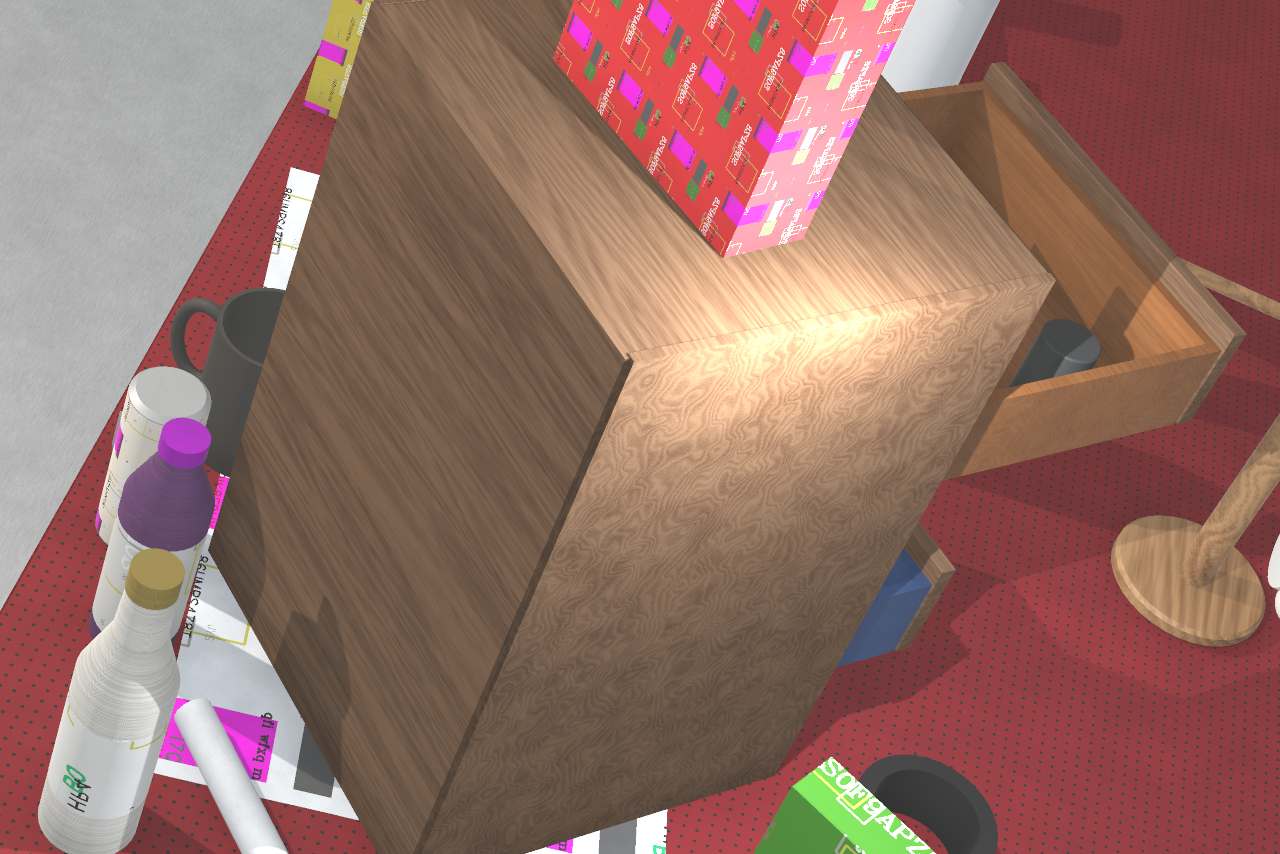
3D distance between the bottle near 116,716 and pixel 207,332 = 0.50 m
the bottle near 116,716 distance from viewpoint = 1.46 m
pixel 243,543 observed depth = 1.70 m
pixel 252,381 observed depth = 1.74 m
pixel 299,631 / pixel 243,543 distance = 0.08 m
pixel 299,631 depth (from camera) = 1.65 m
3D distance between pixel 652,774 and pixel 319,545 = 0.26 m
distance camera to pixel 207,332 = 1.89 m
